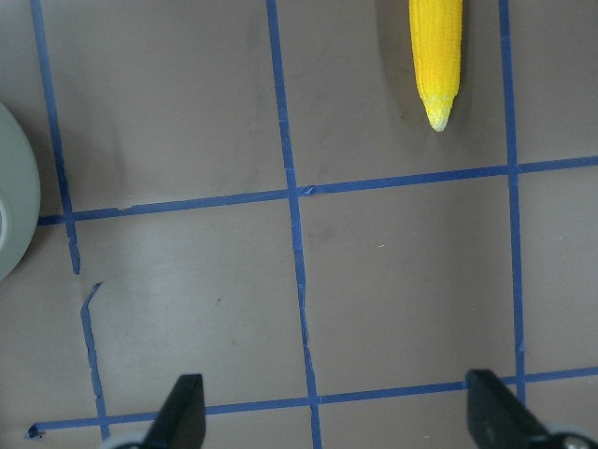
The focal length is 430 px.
Laterally, the corn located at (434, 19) lies away from the gripper tips by 11.0 cm to the right.
Moving straight along its axis, the tool tip reaches the level of the corn after 26.6 cm.
Looking through the wrist camera, the vertical separation between the gripper's forward line and the corn is 22.3 cm up.
